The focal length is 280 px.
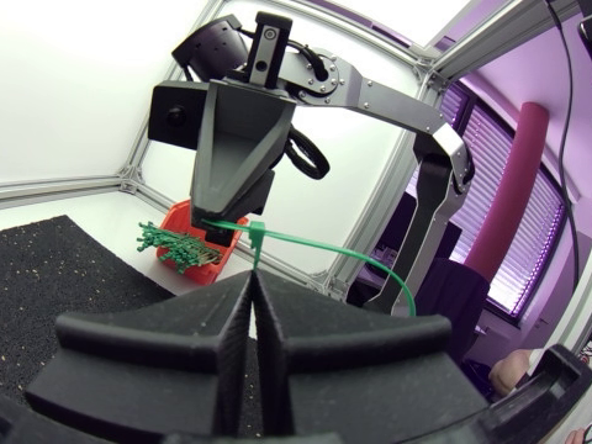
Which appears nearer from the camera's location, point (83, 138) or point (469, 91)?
point (83, 138)

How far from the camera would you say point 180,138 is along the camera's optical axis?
182 mm

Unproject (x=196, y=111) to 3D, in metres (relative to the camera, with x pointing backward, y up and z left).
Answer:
(-0.173, 0.076, 0.067)

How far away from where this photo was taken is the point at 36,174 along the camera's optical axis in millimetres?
405

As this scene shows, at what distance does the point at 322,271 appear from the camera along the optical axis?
2.741 feet

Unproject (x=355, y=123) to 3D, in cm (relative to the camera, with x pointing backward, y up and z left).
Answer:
(-77.2, 28.1, -18.2)

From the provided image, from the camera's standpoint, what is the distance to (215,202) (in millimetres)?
97

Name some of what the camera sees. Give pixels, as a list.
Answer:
- strap [363, 258]

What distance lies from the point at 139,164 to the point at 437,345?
0.923 m

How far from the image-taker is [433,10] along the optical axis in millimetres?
465

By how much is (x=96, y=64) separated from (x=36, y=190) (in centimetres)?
31.1

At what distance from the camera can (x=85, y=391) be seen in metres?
0.025

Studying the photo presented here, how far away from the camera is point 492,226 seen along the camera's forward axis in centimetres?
213.6

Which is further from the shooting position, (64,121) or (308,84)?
(64,121)

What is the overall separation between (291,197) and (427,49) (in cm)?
60.9

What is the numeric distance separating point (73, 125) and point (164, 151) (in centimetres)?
33.7

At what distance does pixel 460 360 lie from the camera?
95.1 cm

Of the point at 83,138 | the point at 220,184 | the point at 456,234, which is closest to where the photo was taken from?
the point at 220,184
